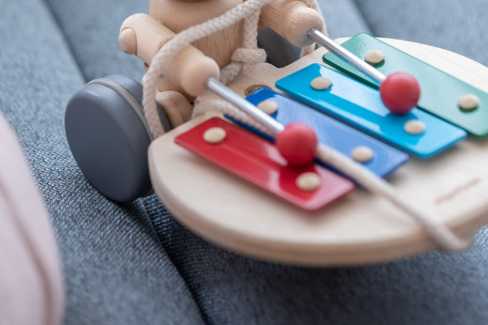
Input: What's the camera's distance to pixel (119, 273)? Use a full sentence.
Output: The distance from the camera to pixel (119, 273) comes out to 0.600 m.
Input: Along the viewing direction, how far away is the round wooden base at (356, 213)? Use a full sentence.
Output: The estimated depth of the round wooden base at (356, 213) from the camera is 0.549 m.
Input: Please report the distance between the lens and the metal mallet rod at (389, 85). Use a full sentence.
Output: The depth at the metal mallet rod at (389, 85) is 0.594 m.
